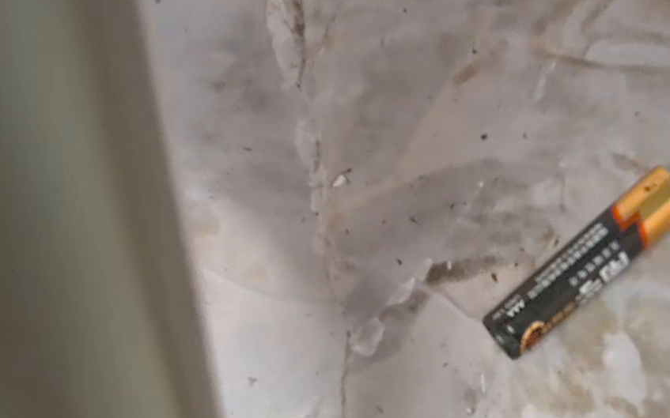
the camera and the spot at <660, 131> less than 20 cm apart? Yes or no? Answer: Yes
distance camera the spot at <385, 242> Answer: About 12.1 cm
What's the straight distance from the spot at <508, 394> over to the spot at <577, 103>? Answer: About 5.9 cm
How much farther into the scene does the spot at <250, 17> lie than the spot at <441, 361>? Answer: About 5.3 cm
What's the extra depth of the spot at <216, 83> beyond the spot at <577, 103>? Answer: About 5.0 cm
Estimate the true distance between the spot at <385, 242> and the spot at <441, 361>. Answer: About 2.8 cm
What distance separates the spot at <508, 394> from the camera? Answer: About 9.8 cm
